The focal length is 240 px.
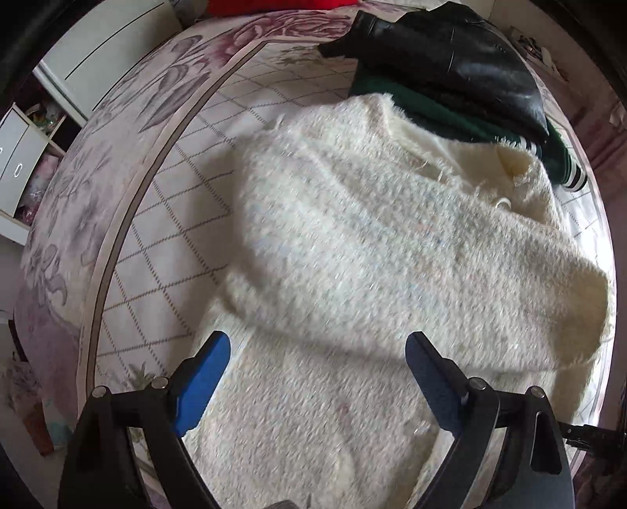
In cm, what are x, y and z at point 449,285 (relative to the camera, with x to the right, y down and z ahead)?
(10.8, 1.6, 17.3)

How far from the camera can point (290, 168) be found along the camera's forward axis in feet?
0.681

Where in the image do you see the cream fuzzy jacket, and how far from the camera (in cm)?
(391, 250), 18.5 cm

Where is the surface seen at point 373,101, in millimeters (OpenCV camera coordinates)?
(67, -188, 227)

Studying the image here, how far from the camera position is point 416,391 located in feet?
0.507

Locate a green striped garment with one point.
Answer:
(556, 156)

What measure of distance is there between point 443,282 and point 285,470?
0.198 m

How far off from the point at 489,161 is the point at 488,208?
7.4cm

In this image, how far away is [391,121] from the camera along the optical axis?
222 millimetres

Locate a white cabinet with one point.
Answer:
[20,165]

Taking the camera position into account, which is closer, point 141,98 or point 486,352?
point 486,352

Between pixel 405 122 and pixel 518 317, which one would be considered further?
pixel 405 122

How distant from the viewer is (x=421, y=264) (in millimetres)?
180

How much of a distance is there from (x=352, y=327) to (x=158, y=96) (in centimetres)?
54.5

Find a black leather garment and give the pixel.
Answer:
[450,66]

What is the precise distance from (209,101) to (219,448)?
1.482 feet

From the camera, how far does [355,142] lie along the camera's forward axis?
0.215 meters

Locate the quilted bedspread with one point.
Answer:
[187,219]

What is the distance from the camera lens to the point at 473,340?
16.0 centimetres

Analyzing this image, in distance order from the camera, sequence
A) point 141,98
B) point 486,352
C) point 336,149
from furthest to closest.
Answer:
point 141,98, point 336,149, point 486,352

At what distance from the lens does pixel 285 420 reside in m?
0.154

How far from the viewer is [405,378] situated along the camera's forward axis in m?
0.158
